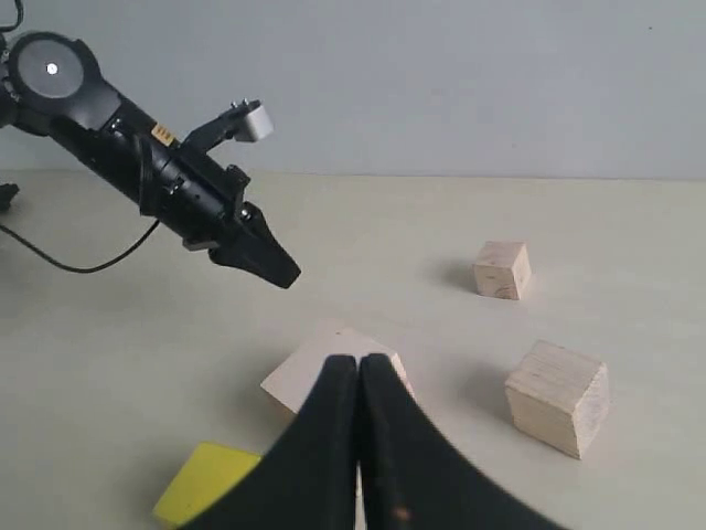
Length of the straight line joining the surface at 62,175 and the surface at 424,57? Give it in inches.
48.9
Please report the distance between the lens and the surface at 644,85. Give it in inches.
21.7
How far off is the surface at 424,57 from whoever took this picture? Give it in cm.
67.8
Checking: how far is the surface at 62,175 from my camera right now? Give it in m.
1.535
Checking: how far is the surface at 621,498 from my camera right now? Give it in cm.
34.7
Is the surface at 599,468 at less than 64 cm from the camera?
Yes
